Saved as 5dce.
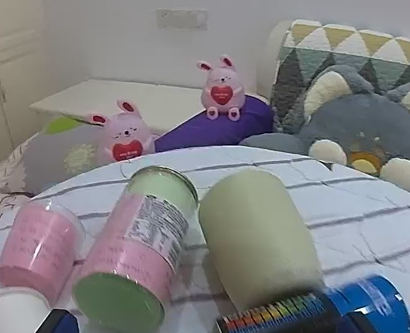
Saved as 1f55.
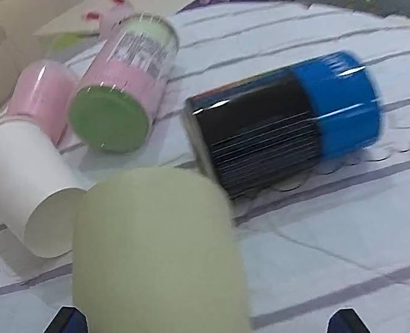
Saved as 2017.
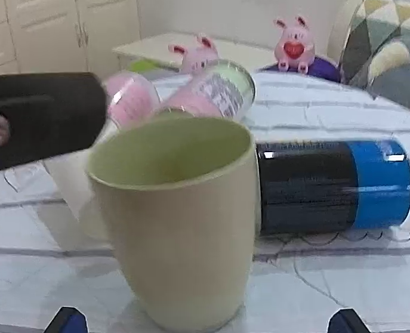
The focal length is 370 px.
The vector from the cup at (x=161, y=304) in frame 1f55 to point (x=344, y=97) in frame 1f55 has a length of 14.8cm.
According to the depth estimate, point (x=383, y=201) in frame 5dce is 36.0cm from the camera.
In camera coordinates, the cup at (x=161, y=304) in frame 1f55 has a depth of 11.4cm.
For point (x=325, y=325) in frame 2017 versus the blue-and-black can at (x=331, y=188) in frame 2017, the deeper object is the blue-and-black can at (x=331, y=188) in frame 2017.
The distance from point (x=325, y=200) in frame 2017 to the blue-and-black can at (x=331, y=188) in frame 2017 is 0.9cm.
